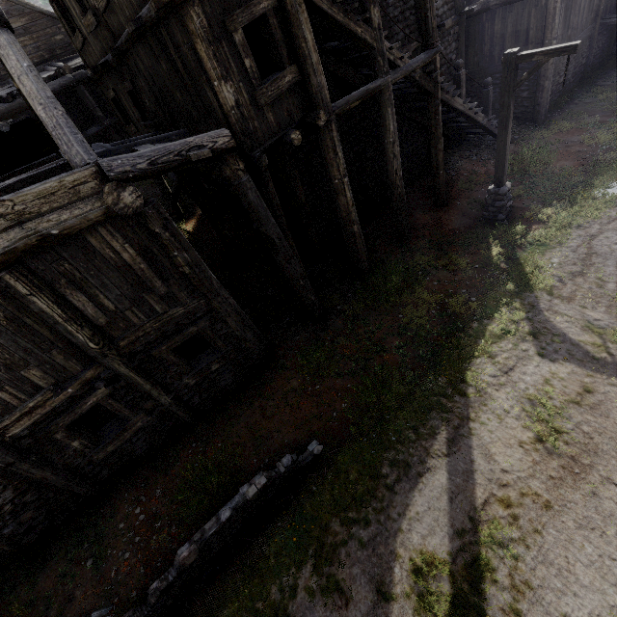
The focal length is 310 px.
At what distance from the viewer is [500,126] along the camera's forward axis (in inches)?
350

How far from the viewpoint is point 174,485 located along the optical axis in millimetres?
6891

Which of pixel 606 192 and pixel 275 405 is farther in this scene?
pixel 606 192

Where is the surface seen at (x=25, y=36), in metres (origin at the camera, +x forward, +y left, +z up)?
(16.05, 14.72, 14.17)

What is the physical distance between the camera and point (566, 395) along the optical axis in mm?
5996

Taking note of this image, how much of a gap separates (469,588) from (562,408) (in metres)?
3.58

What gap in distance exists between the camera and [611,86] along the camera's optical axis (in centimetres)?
1525

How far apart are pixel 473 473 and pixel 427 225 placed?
354 inches

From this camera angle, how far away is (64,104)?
19.4 m

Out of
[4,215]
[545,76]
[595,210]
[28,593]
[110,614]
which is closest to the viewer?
[4,215]

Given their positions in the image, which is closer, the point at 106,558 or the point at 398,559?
the point at 398,559

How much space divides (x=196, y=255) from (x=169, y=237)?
0.67 metres

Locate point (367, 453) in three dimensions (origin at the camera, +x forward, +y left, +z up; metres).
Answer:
(6.20, -1.19, -2.92)

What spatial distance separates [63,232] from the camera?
512cm

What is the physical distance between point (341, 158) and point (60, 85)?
17.0 meters

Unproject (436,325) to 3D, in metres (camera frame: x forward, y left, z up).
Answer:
(8.27, -3.43, -0.45)

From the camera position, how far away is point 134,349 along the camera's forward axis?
6547 mm

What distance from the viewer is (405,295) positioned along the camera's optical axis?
9.13 m

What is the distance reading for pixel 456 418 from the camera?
6.20 m

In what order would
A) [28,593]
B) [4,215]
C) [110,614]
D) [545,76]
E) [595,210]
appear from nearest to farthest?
[4,215]
[110,614]
[28,593]
[595,210]
[545,76]

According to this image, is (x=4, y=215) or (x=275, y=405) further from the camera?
(x=275, y=405)

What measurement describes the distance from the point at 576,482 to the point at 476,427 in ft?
5.05

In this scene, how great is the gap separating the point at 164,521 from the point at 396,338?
6.73 meters
